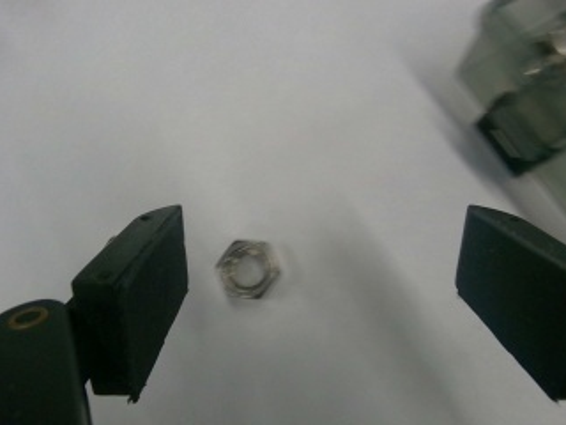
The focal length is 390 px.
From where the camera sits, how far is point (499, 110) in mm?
130

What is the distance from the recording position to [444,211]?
148mm

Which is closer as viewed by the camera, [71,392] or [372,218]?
[71,392]

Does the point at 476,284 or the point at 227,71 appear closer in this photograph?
the point at 476,284

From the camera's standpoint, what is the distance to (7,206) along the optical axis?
16.4cm

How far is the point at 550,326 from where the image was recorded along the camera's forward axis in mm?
71

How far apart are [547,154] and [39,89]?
0.207 m

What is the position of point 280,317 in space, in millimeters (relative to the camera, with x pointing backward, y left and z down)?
(-144, 1, 40)

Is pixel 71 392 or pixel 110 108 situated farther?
pixel 110 108

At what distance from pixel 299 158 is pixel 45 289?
0.116 m

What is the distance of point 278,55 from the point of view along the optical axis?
6.63 inches

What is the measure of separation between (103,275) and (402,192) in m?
0.115

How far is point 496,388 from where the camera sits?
133 mm

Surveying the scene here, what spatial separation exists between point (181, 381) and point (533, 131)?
0.492 feet

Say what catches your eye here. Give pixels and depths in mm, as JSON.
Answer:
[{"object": "nut", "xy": [248, 268], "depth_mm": 149}]

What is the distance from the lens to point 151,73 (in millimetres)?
172

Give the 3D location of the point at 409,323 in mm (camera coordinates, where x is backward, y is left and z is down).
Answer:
(-140, -46, 41)

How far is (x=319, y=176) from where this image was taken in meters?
0.155
